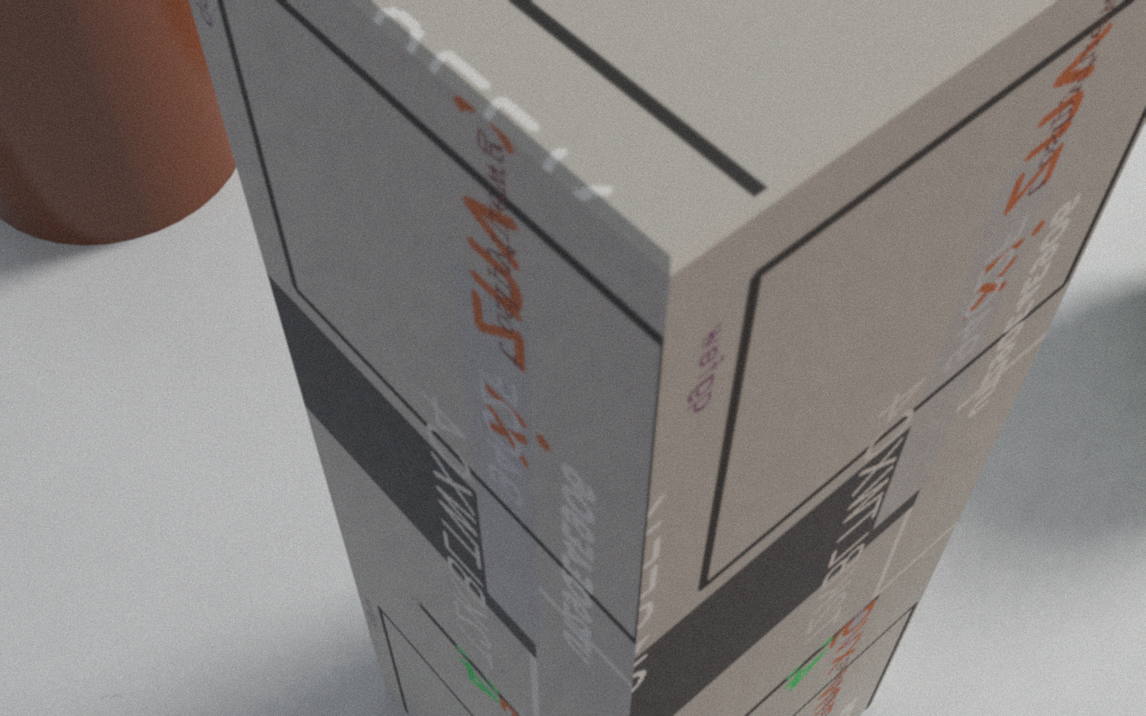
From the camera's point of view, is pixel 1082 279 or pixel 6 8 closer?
pixel 6 8

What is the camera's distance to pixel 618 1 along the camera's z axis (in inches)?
4.29

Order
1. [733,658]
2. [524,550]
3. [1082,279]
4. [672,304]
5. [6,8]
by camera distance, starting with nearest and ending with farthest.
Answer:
[672,304], [524,550], [733,658], [6,8], [1082,279]

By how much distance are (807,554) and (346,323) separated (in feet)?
0.200

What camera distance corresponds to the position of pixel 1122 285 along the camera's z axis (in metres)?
0.348

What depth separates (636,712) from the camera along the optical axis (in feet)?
0.532

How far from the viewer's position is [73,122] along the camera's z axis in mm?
320

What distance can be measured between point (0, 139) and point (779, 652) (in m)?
0.226

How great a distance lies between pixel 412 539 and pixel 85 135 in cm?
17.4

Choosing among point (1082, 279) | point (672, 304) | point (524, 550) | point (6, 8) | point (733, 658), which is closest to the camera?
point (672, 304)

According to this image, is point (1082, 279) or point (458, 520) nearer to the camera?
point (458, 520)

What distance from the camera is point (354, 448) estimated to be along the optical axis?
193 millimetres

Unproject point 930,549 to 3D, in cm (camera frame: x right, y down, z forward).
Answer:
(5.6, 3.0, 22.2)

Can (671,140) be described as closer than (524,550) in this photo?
Yes

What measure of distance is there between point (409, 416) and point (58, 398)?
194 mm

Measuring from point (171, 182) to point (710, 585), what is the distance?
239 mm

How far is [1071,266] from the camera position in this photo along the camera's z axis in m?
0.167

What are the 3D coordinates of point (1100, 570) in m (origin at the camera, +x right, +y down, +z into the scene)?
(0.113, 0.046, 0.304)

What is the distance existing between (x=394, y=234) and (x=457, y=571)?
0.219ft

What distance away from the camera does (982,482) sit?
31.6 centimetres

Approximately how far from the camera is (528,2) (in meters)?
0.109

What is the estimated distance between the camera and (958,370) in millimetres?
162

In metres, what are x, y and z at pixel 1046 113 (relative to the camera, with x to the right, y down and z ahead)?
(0.042, -0.022, 0.125)
